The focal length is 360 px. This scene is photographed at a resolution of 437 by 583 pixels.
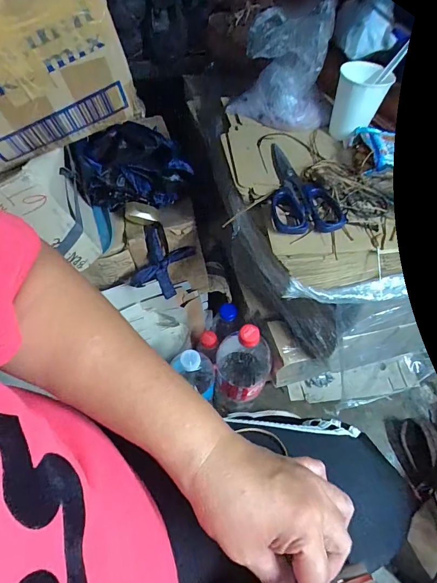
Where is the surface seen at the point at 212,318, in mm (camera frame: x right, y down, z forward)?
(-12, 53, 724)

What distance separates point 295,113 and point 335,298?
28.2 centimetres

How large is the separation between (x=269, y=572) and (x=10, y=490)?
0.601 feet

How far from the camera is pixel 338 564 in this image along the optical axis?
0.779ft

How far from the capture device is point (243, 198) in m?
0.467

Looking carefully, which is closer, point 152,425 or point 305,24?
point 152,425

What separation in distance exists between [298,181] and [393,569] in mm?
637

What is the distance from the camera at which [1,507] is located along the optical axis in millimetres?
125

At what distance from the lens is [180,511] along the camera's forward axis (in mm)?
297

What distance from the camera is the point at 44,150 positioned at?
0.440 meters

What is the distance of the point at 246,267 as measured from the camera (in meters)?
0.662

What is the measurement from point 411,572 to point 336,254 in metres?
0.538

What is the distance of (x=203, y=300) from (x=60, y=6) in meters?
0.463

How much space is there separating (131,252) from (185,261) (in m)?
0.101

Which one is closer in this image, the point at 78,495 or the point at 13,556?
the point at 13,556

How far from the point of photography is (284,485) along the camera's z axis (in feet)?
0.755

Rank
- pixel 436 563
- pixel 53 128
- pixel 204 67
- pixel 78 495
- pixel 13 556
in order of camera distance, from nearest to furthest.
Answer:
1. pixel 13 556
2. pixel 78 495
3. pixel 53 128
4. pixel 436 563
5. pixel 204 67

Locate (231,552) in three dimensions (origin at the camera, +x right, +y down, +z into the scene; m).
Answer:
(0.008, 0.160, 0.224)

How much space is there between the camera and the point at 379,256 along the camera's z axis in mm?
426

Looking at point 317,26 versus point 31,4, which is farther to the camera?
point 317,26

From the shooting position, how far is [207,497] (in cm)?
22.5

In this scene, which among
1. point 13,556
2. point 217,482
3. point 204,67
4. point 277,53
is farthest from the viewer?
point 204,67

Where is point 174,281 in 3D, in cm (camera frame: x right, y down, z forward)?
(-7.5, -1.7, 63.0)
